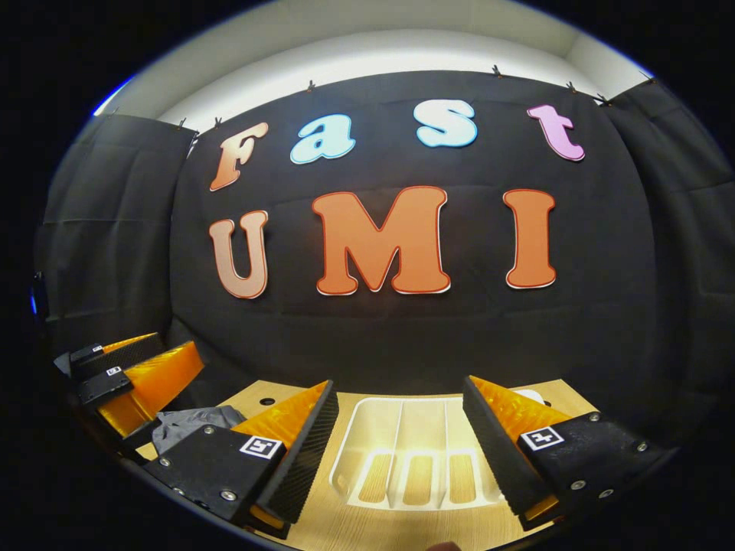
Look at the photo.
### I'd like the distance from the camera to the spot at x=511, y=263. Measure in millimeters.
About 569 millimeters from the camera.

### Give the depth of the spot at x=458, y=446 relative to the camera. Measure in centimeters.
The depth is 35.9 centimeters.

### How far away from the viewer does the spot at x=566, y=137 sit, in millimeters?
Maybe 475 millimeters.

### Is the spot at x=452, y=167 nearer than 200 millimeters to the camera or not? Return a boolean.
false

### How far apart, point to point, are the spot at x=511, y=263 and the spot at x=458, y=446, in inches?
Approximately 20.5 inches.

